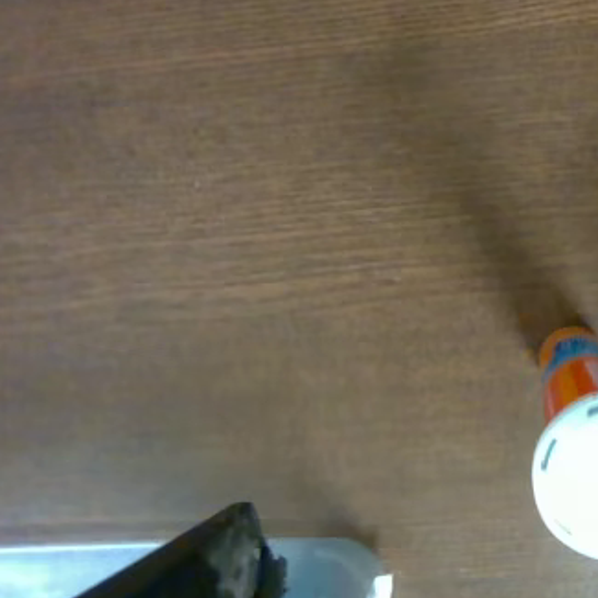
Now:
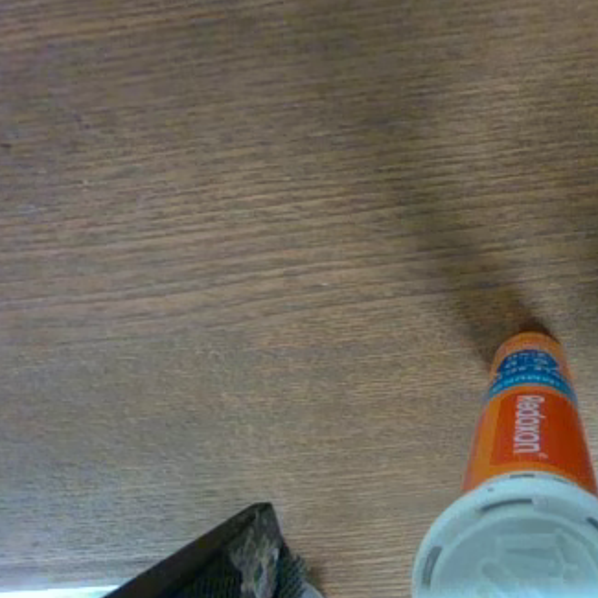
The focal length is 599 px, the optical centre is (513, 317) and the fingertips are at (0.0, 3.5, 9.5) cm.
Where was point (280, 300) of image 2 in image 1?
[356, 292]
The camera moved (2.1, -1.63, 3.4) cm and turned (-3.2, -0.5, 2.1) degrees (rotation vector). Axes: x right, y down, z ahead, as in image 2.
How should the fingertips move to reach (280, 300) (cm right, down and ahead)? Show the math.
In image 1: (356, 292)
Lens distortion: small
Corrected for the turn = (356, 292) rotated by (3.2, 0.5, -2.1) degrees = (360, 264)
Shift in x = 360 − 280 = 80 px
Pixels from centre = 360 − 513 = -153 px
Depth = (focal length × move right − pixels from centre × move ahead) / shift = (599 × 2.1 − (-153) × 3.4) / 80 = (1257.9 − (-520.2)) / 80 = 1778.1 / 80 = 22.2 cm
Right of the camera = (x − centre x) × depth / focal length = (280 − 513) × 22.2 / 599 = -8.6 cm
Down from the camera = (y − centre y) × depth / focal length = (300 − 317) × 22.2 / 599 = -0.6 cm
From the fingertips = (right, down, depth) − fingertips = (-8.6, -0.6, 22.2) − (0.0, 3.5, 9.5) = (-8.6, -4.1, 12.7) cm
Would the fingertips close on that exact spot? no
